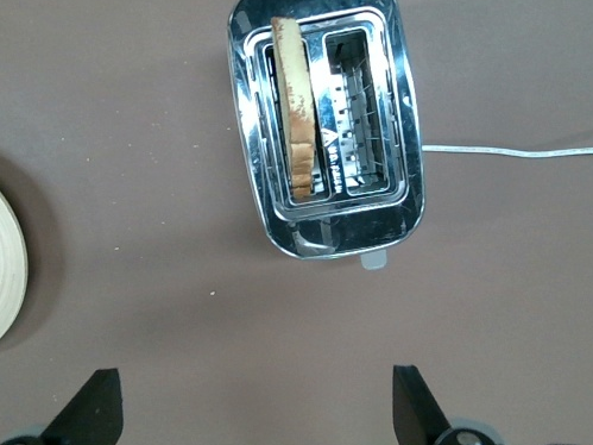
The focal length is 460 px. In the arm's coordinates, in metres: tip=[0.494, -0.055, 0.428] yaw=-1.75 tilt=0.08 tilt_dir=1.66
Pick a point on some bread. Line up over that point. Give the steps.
Bread: at (294, 86)
Spot straight below the gripper: (294, 235)
Offset right in the image: about 0.004 m
Offset up in the image: about 0.122 m
Image right, in the arm's axes = (cos(yaw), sin(yaw)) = (cos(-1.75), sin(-1.75)) = (-0.178, -0.984)
Image up, in the arm's axes = (-sin(yaw), cos(yaw)) = (0.984, -0.178)
Move = offset right * image right + offset up * image up = 0.004 * (-0.178, -0.984) + 0.122 * (0.984, -0.178) = (0.119, -0.026) m
Target = tip + move = (0.494, -0.055) + (0.119, -0.026) = (0.613, -0.081) m
Distance to move = sqrt(0.119^2 + (-0.026)^2) = 0.122 m
Lined up to begin with (within 0.02 m)? 0.122 >= 0.02, so no
